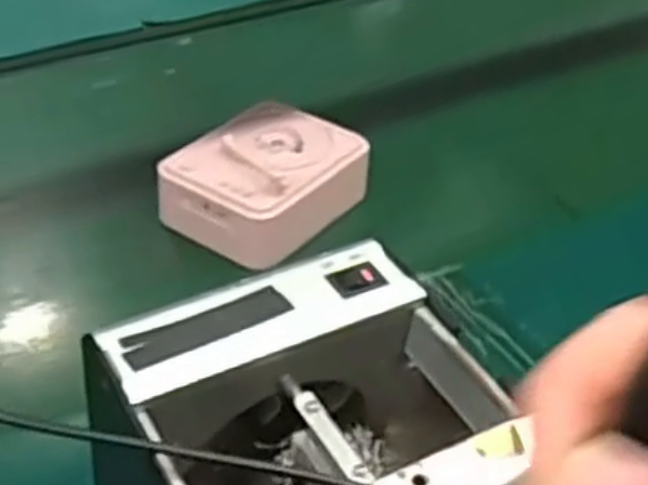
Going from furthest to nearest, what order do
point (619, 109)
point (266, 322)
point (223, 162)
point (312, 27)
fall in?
point (312, 27) → point (619, 109) → point (223, 162) → point (266, 322)

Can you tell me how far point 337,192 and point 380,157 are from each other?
0.292m

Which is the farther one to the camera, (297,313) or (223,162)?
(223,162)

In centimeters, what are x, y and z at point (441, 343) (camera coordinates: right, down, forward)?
(4.4, 3.8, 36.4)

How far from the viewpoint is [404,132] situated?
93.5 cm

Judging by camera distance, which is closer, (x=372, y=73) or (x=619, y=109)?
(x=619, y=109)

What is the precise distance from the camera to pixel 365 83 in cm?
100.0

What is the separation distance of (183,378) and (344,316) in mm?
67

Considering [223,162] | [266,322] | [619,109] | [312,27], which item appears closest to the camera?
[266,322]

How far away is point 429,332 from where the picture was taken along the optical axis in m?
0.370

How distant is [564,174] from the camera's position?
2.946 feet

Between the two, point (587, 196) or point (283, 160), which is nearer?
point (283, 160)

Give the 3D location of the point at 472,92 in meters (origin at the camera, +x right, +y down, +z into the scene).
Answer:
(0.137, -0.139, 0.912)

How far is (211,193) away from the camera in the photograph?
24.43 inches

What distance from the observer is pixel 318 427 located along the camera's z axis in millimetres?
337

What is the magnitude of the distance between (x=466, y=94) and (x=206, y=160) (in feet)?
1.171

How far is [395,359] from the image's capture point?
15.17 inches

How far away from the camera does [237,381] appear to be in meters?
0.358

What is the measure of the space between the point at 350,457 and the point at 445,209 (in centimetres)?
63.2

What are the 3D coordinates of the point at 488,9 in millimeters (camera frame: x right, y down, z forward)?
(173, -245, 1039)

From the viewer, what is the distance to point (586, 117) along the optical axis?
0.879m

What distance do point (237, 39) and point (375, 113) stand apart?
5.88 inches

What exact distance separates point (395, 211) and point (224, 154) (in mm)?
341
